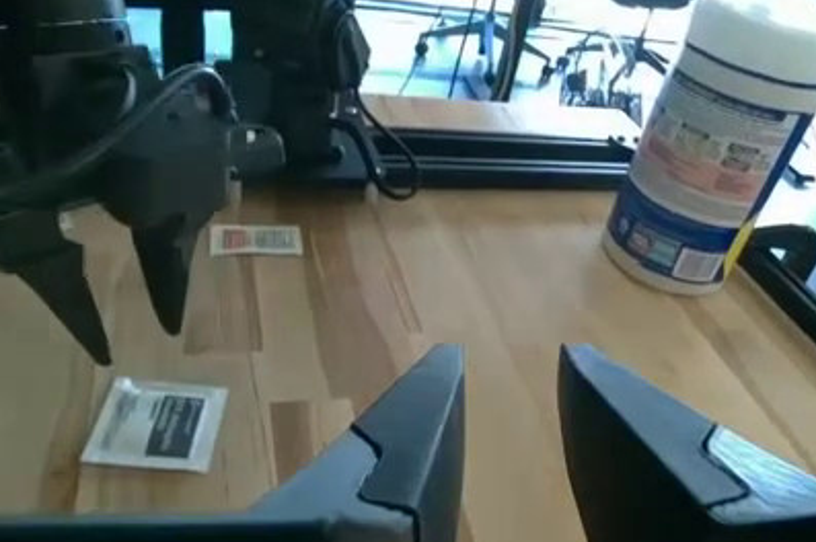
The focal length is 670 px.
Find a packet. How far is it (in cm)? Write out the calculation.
Location: (157, 421)
Edge pixels: (96, 420), (219, 431)
Size in the image = √((219 - 96)² + (431 - 420)²) = 123 px
Real size ≈ 6.0 cm
Depth = focal length · real size / size in the image = 670 · 6.0 / 123 = 32.7 cm
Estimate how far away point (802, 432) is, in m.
0.43
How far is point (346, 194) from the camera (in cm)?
54.7
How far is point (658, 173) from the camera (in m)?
0.49
